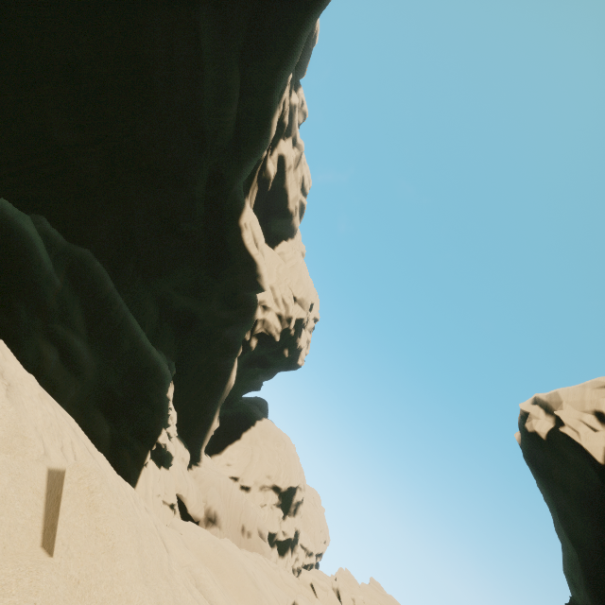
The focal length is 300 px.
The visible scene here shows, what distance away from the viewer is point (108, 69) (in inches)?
520

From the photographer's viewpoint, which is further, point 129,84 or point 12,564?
point 129,84

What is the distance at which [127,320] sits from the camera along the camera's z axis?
53.1 ft

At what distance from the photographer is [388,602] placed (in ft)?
52.4

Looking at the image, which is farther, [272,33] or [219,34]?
[272,33]

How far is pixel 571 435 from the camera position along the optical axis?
51.1 ft

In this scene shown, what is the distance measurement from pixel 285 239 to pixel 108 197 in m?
38.6

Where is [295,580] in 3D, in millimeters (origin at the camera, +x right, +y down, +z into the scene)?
(-340, 13366, 14523)

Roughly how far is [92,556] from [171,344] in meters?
25.1

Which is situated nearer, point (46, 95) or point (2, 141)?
point (2, 141)

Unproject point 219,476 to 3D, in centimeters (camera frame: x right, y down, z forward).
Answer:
(-759, 1601, 2777)

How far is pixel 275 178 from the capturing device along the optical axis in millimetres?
45438

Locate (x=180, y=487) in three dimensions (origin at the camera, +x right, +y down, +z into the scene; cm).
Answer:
(-846, 1277, 2091)

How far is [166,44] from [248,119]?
8.22 meters

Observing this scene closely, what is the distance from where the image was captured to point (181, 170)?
17891 mm

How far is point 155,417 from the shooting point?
17734 mm

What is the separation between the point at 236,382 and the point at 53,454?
45.7 metres

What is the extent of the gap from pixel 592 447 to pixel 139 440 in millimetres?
23074

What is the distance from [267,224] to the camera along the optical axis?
49375 mm

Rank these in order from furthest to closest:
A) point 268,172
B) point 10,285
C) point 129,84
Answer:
point 268,172, point 129,84, point 10,285

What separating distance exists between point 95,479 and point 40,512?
239 mm

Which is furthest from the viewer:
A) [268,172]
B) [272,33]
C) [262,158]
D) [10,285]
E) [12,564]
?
[268,172]

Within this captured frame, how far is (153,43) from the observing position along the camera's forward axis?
13.9 m
